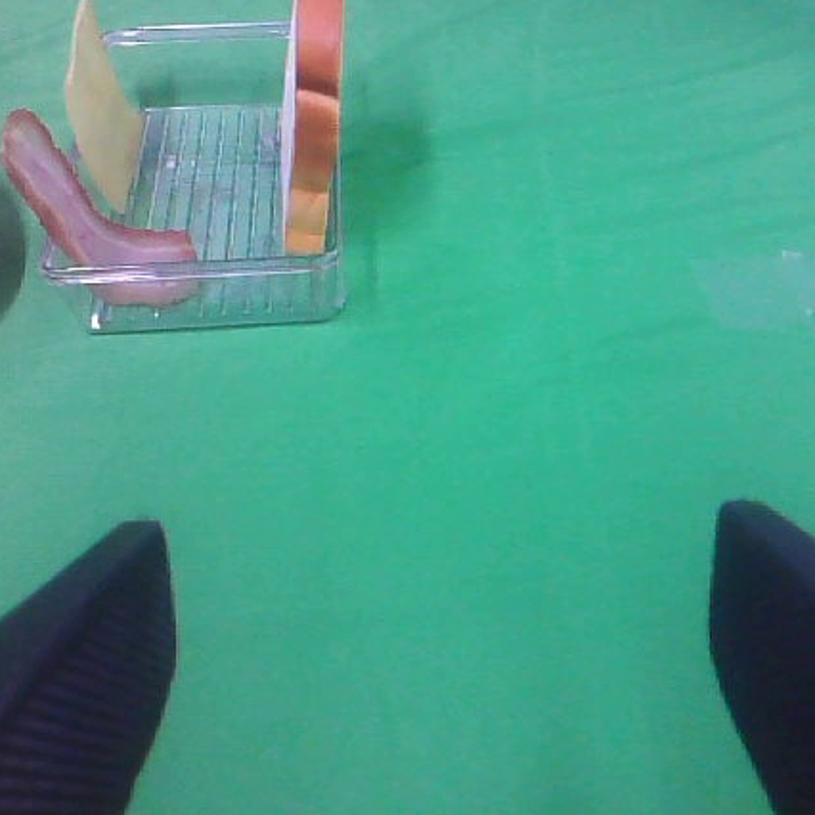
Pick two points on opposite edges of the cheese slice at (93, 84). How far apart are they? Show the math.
True size ≈ 8.8 cm
Endpoints: (73, 23), (129, 190)
Apparent size = sqrt((129 - 73)^2 + (190 - 23)^2) = 176 px
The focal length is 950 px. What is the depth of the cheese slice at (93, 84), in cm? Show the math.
Distance from the camera = focal length * true size / apparent size = 950 * 8.8 / 176 = 47.5 cm
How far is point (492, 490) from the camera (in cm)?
40.6
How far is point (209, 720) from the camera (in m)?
0.346
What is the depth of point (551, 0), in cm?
64.7
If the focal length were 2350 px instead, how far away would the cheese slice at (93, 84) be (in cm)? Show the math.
Distance from the camera = focal length * true size / apparent size = 2350 * 8.8 / 176 = 117.5 cm
